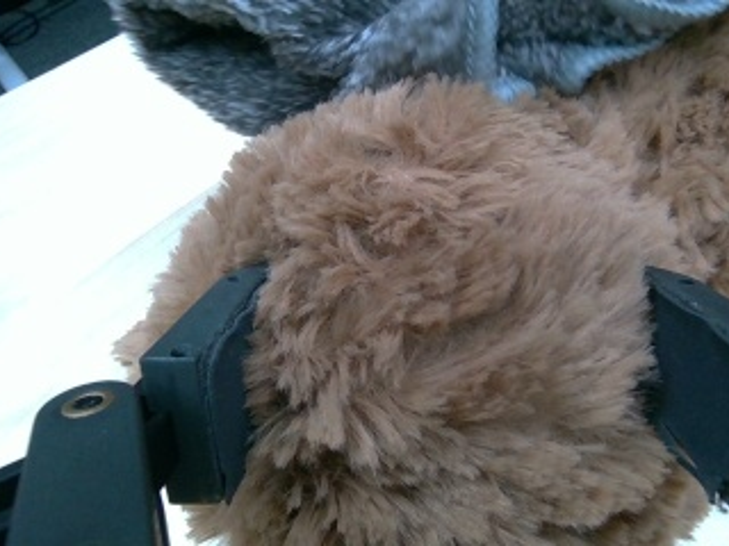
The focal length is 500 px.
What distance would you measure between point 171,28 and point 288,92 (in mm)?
32

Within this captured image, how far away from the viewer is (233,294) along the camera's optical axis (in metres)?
0.08

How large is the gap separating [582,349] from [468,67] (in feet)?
0.24

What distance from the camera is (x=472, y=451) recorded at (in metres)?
0.07

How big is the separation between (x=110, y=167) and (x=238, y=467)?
0.26 m

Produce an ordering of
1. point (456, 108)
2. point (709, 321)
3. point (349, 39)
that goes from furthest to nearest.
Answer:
point (349, 39) > point (456, 108) > point (709, 321)

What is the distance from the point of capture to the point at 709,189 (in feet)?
0.31

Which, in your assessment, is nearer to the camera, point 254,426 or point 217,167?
point 254,426

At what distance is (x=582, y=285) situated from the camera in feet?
0.26

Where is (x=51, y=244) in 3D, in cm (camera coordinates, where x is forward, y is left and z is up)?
(25.5, 15.2, 1.4)

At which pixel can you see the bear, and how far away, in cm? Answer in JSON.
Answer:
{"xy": [474, 342], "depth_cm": 7.3}

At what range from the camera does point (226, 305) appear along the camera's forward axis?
78 millimetres

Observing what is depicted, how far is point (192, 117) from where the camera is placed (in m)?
0.30

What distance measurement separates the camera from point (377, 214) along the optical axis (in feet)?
0.26

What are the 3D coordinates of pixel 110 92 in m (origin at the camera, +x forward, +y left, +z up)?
(0.325, 0.159, 0.114)

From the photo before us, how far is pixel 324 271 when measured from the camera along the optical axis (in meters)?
0.08

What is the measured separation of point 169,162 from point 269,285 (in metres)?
0.23

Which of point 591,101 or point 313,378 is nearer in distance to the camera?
point 313,378
